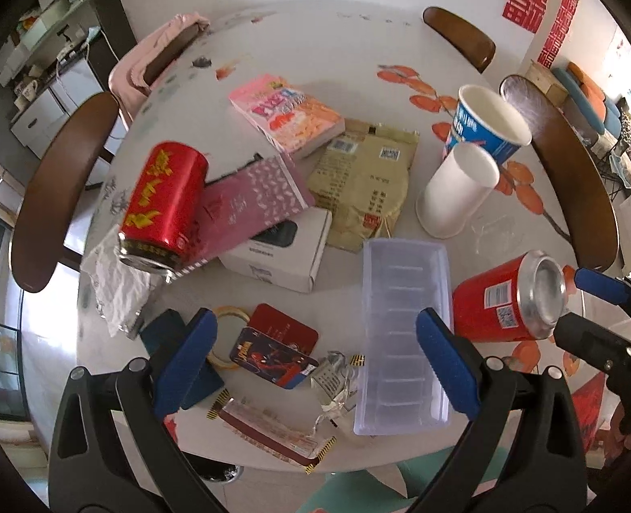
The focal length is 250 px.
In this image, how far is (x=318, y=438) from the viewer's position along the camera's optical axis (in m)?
0.183

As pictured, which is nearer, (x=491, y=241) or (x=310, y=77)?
(x=491, y=241)

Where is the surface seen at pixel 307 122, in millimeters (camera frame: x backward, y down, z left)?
(-273, -163, 10)

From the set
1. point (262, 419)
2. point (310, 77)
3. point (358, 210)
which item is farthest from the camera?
point (310, 77)

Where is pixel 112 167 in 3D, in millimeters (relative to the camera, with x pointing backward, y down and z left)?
(-292, -143, 338)

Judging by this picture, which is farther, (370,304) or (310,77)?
(310,77)

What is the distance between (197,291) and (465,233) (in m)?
0.297

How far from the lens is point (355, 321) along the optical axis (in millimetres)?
221

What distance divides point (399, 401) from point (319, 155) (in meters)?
0.276

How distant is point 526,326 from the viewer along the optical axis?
0.404ft

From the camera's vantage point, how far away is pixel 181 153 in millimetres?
184

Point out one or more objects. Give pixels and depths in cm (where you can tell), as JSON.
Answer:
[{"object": "pink packet", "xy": [251, 200], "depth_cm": 21.7}, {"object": "pink snack box", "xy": [287, 111], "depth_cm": 28.1}, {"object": "round white table", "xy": [336, 46], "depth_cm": 41.3}, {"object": "clear plastic tray", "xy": [400, 333]}, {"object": "white box", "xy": [283, 252], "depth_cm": 20.6}, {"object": "tape roll", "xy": [231, 317], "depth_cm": 22.0}]

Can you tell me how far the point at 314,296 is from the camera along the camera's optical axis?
0.748ft

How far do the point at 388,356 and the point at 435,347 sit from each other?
0.127 meters

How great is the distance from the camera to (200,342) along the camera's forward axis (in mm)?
91

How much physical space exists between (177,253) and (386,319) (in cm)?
19.1

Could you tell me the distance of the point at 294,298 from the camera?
0.228m

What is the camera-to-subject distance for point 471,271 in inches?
9.27
